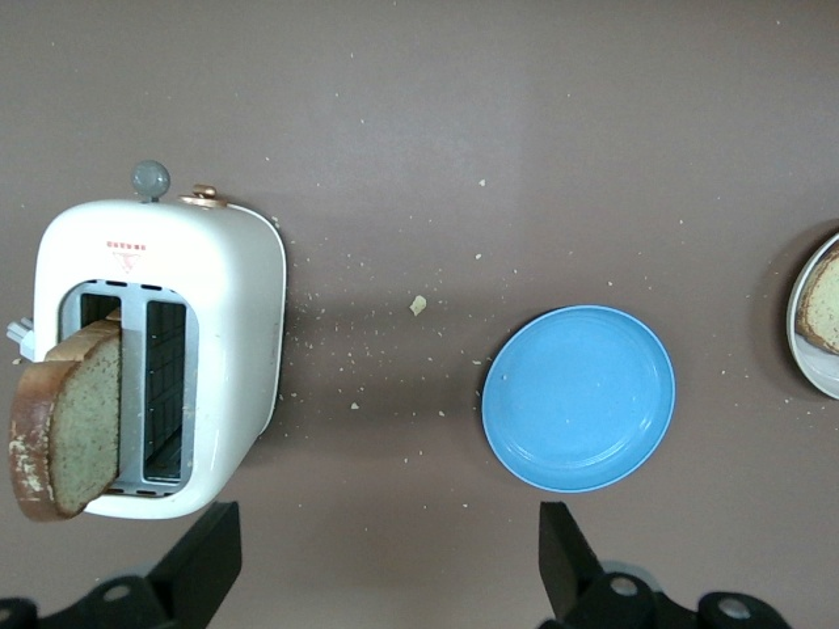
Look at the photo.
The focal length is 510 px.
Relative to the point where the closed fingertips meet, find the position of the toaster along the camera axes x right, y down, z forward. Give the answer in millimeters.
(-139, -96, 160)
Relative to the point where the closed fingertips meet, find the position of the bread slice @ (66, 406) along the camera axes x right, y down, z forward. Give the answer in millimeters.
(-188, -14, 115)
